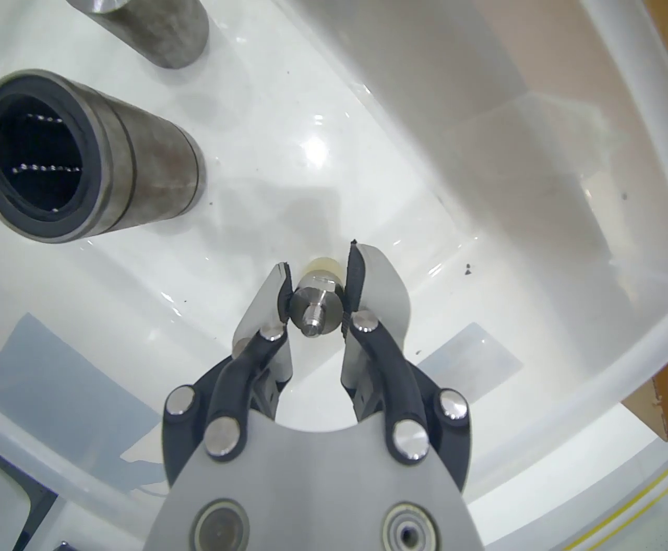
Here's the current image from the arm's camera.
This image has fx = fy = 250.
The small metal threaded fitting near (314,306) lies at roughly 10.3 cm from the camera.
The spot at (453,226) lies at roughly 14.8 cm from the camera.
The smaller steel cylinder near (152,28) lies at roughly 8.6 cm from the camera.
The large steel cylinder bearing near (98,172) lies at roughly 7.0 cm from the camera.
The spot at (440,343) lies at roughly 17.4 cm from the camera.
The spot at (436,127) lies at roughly 12.7 cm from the camera.
